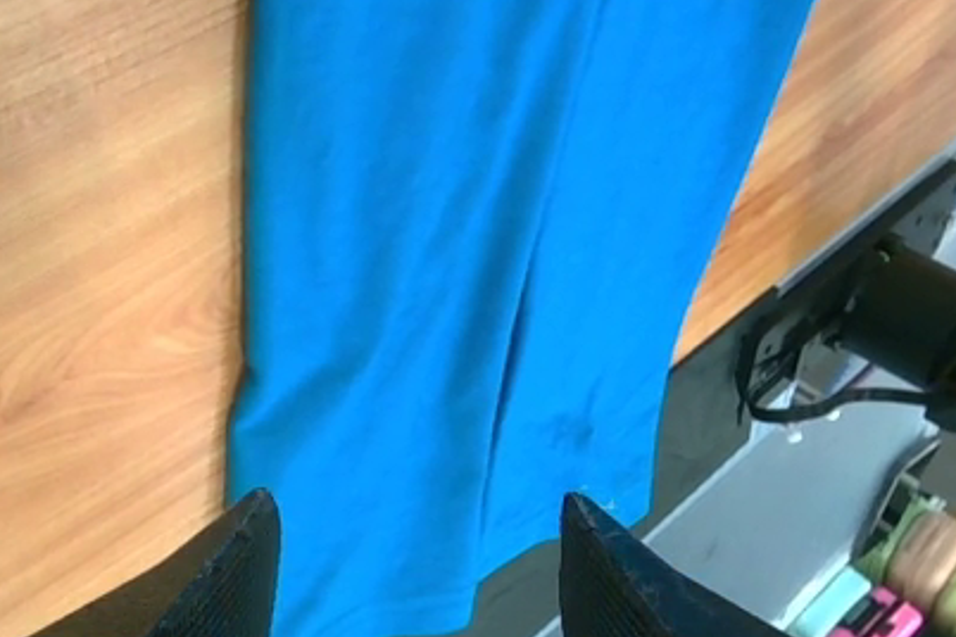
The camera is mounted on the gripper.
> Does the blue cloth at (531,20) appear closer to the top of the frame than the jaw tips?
yes
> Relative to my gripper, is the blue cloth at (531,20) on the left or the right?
right
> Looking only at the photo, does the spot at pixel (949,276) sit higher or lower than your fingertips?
higher
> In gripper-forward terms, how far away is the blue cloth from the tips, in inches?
around 5.7 inches
